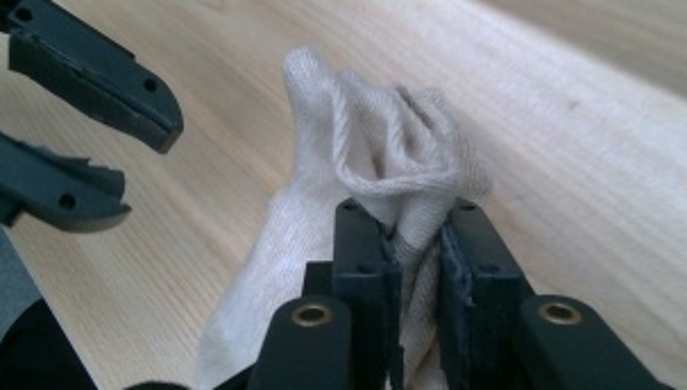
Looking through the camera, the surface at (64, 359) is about 26.2 centimeters away.
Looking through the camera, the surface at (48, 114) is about 21.7 centimeters away.
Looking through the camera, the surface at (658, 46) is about 13.3 centimeters away.
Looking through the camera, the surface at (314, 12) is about 18.3 centimeters away.
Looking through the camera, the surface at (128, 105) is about 11.5 centimeters away.
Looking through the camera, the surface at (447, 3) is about 16.3 centimeters away.
